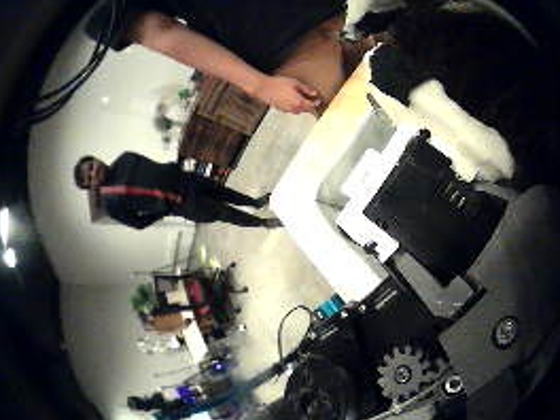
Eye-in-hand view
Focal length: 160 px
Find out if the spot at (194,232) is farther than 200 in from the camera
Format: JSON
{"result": false}
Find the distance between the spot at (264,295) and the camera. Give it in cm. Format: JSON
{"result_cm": 159.2}
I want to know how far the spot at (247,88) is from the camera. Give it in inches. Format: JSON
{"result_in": 12.3}
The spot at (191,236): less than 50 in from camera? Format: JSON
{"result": false}
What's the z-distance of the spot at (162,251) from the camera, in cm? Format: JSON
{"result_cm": 277.4}
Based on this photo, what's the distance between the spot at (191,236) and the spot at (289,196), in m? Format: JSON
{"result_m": 3.259}
